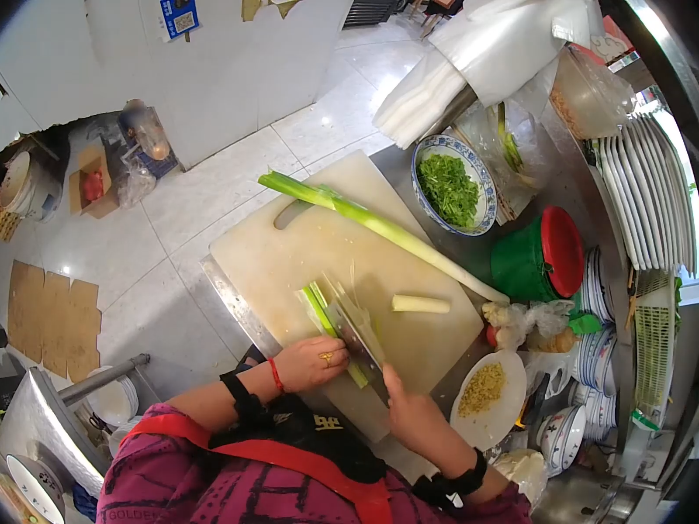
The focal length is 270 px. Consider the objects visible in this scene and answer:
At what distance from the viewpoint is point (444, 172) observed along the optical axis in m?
0.493

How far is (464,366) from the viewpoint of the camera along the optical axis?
0.478 metres

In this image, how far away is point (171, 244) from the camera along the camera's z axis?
1.004m

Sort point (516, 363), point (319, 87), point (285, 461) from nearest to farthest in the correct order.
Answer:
point (285, 461), point (516, 363), point (319, 87)

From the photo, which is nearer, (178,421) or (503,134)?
(178,421)

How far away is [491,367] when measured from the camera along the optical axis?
1.542 feet

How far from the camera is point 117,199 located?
0.871 m

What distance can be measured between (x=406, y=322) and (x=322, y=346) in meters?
0.163

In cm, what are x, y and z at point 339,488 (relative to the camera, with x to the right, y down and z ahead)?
(-0.6, 20.2, 17.8)

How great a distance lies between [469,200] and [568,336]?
35.2cm

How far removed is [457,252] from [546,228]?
0.641ft

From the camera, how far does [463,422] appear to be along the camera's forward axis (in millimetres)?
454

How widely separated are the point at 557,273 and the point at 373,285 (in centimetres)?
36.8

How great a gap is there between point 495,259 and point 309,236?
16.28 inches

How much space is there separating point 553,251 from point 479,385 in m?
0.297

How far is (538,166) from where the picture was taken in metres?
0.481

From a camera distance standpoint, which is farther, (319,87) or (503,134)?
(319,87)

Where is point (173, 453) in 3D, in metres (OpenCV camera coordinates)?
(-0.170, 0.186, 0.169)

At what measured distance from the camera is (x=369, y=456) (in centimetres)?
30.4

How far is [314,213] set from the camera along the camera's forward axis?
0.434 metres

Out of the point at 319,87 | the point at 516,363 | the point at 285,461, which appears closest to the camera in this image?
the point at 285,461

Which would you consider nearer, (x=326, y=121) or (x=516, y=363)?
(x=516, y=363)

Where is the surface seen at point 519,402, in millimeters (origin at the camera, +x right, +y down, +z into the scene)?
(396, 317, 466)
